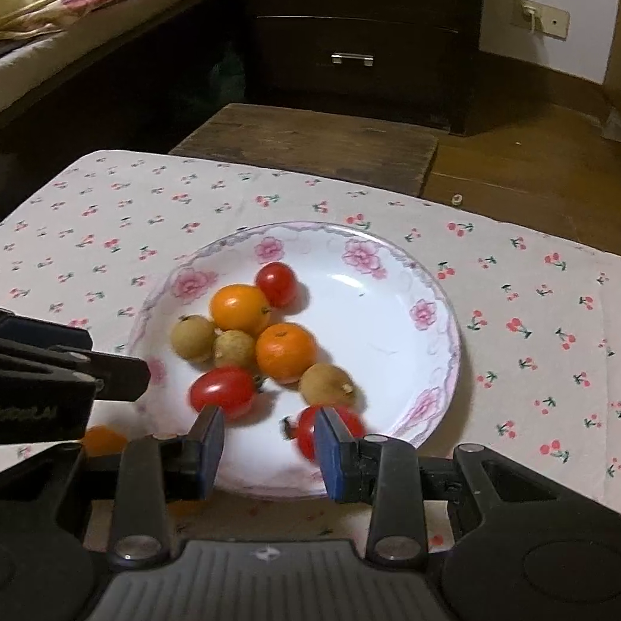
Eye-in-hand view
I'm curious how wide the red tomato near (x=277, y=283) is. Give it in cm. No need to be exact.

~2 cm

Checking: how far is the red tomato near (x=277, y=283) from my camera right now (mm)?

~272 mm

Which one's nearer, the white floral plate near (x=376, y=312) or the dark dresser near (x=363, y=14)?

the white floral plate

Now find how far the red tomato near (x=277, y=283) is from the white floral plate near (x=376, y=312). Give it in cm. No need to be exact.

~6 cm

